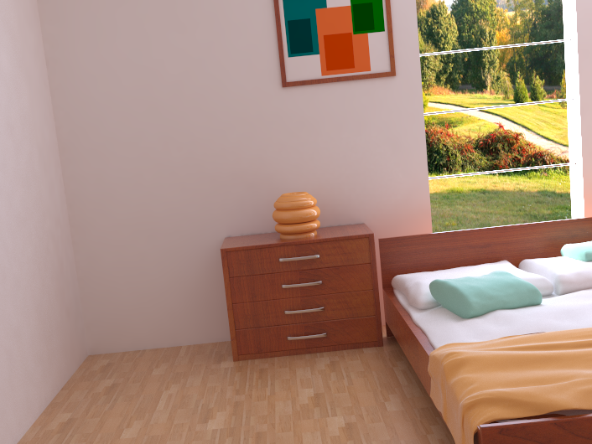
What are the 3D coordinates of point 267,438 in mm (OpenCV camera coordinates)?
(-112, 866, 2949)

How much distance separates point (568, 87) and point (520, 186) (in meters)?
2.08

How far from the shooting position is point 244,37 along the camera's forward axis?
164 inches

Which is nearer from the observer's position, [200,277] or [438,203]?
[200,277]

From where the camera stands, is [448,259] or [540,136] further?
[540,136]

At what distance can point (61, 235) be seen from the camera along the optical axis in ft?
13.5

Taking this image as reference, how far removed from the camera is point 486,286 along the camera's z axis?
3.35 m

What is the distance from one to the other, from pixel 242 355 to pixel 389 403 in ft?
3.45

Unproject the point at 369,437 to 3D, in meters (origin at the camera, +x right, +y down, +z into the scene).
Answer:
(0.28, 0.84, 2.87)

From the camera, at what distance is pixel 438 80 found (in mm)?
6311

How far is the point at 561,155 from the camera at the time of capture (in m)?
6.36

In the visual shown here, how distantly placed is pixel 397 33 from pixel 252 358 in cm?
198

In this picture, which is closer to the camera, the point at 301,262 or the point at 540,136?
the point at 301,262

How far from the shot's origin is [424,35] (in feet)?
20.5

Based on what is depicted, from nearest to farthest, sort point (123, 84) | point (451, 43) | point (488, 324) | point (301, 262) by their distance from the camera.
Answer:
point (488, 324), point (301, 262), point (123, 84), point (451, 43)

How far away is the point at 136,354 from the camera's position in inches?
169

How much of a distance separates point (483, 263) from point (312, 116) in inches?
49.7

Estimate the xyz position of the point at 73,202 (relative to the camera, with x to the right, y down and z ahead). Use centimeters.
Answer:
(-128, -11, 426)

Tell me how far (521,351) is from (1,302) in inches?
83.6

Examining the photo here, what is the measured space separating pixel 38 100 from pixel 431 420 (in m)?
2.59

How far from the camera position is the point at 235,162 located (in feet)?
14.0

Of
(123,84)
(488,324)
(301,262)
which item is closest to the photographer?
(488,324)

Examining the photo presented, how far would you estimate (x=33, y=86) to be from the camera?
3.90 metres
